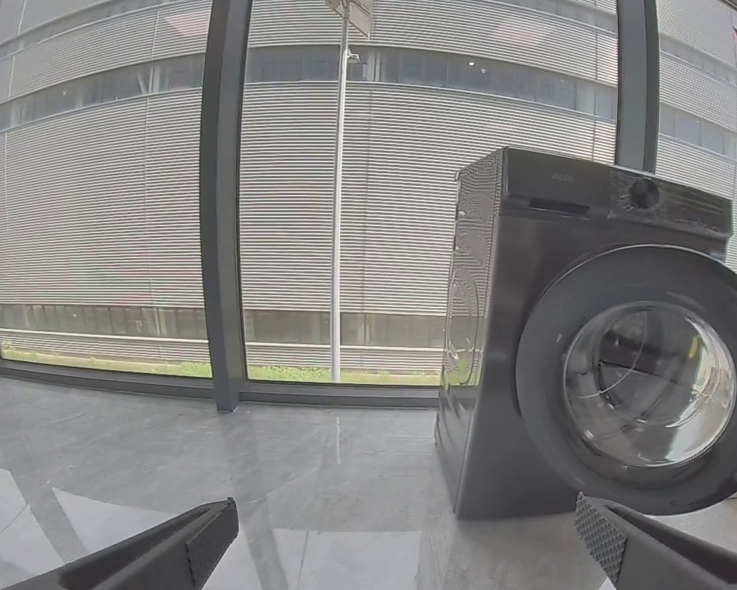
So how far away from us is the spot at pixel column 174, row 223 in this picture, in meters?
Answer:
1.3 m.
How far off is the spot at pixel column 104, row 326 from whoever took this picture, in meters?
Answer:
1.3 m.
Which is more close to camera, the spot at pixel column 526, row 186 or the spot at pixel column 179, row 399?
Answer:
The spot at pixel column 526, row 186.
